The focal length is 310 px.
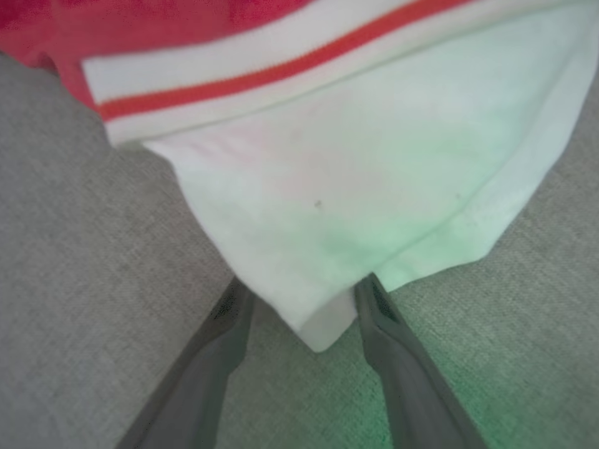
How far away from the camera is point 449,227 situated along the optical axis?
0.092m

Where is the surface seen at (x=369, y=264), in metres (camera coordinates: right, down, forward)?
(0.017, 0.010, 0.077)

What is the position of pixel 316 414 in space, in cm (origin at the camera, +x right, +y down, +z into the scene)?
(0.5, 5.8, 9.5)

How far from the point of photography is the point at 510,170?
0.282 feet

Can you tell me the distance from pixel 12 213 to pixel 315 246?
122 mm

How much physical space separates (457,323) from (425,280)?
0.65 inches

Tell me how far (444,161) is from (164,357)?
0.101 m

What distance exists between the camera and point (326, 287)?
74 millimetres

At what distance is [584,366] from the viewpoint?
96 millimetres

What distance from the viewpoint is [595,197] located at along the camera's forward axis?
0.370ft

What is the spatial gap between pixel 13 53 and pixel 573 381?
0.234 metres

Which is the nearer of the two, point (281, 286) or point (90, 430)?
point (281, 286)

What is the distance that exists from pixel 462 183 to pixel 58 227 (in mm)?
134

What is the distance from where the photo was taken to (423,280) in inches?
4.09

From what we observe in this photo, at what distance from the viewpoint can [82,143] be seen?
0.123 metres

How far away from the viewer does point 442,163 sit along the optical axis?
0.073 metres

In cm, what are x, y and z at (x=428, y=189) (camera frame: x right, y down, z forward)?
(3.1, -0.8, 7.4)

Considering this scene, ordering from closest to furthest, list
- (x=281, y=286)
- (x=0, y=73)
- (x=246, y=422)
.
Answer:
1. (x=281, y=286)
2. (x=246, y=422)
3. (x=0, y=73)

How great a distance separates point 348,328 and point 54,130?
13.9cm

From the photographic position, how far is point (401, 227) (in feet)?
0.246

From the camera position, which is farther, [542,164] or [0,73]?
[0,73]

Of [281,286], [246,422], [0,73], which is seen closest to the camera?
[281,286]
